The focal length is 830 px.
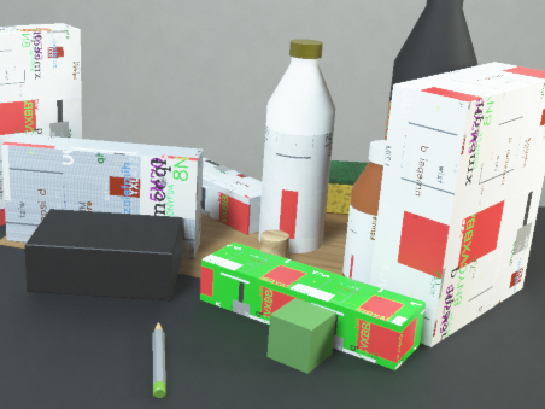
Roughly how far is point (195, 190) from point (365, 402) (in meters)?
0.267

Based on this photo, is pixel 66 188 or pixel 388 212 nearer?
pixel 388 212

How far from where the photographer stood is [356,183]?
2.322ft

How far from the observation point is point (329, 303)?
631 millimetres

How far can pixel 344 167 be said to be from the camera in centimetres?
94.0

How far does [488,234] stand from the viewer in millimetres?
676

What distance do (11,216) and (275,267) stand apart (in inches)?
10.64

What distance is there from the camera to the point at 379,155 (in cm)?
68.8

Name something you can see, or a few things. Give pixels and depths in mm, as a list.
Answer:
- pencil (159, 363): 588 mm
- box (105, 255): 680 mm

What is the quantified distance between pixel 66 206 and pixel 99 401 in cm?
26.2

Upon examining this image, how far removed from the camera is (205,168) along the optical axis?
0.904m

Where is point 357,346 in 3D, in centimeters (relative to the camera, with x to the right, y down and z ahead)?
(6.4, 10.7, 62.9)

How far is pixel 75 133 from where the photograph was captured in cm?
83.9

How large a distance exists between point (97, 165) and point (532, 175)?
0.381 metres

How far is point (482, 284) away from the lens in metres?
0.696

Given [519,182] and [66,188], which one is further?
[66,188]

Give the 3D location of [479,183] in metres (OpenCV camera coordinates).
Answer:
(0.156, -0.015, 0.636)
